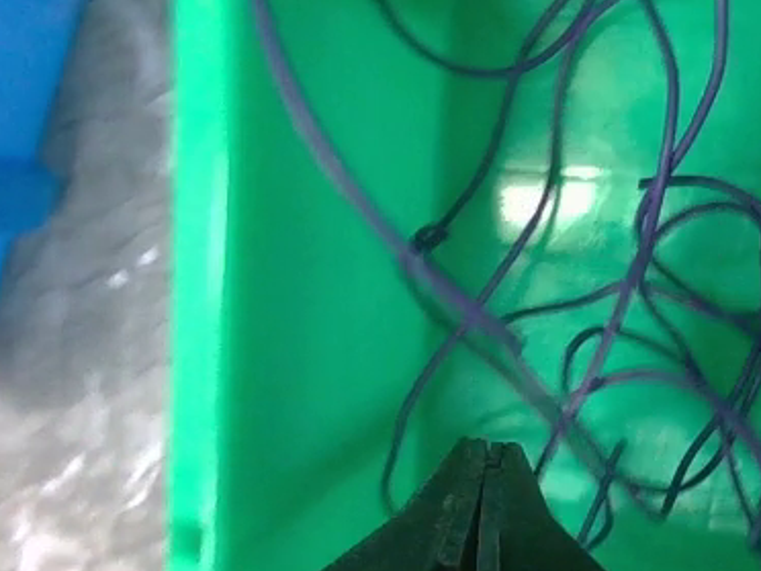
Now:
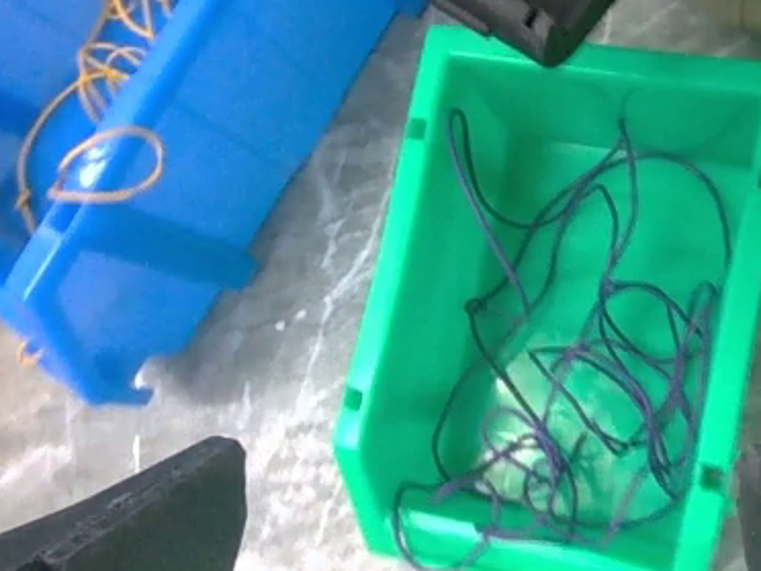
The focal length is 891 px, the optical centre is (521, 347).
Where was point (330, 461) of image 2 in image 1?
hidden
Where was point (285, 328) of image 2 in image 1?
[128, 282]
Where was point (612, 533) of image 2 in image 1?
out of view
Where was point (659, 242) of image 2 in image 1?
out of view
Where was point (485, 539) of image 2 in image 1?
out of view
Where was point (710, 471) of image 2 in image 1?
out of view
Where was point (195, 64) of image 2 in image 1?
out of view
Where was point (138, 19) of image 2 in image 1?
out of view
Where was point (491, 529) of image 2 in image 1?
out of view
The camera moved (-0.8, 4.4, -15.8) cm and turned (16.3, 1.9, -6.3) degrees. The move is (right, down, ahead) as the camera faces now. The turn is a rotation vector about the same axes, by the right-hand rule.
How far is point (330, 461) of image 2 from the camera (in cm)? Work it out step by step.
In image 1: hidden, so can't triangulate
Depth by eye ≈ 36.6 cm
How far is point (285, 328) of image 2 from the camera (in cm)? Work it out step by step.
In image 1: (128, 282)
Lens distortion: small
Corrected for the turn = (128, 282) rotated by (-16.3, -1.9, 6.3) degrees = (82, 493)
Shift in x = 82 − 285 = -203 px
Pixels from centre = 82 − 521 = -439 px
Depth = (focal length × move right − pixels from centre × move ahead) / shift = (891 × (-0.8) − (-439) × (-15.8)) / (-203) = (-712.8 − 6936.2) / (-203) = -7649 / (-203) = 37.7 cm
